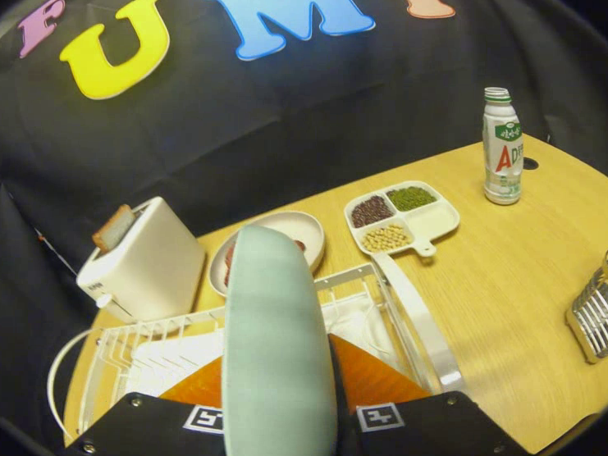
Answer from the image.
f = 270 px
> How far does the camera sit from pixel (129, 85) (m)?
Looks like 0.430 meters.
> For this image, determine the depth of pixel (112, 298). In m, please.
Close to 0.281 meters.
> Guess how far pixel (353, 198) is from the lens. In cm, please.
Roughly 51.1 centimeters.
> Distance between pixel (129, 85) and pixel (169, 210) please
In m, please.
It's about 0.384 meters.
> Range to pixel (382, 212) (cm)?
Roughly 41.7 centimeters from the viewpoint.
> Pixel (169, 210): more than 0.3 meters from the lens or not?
Yes.
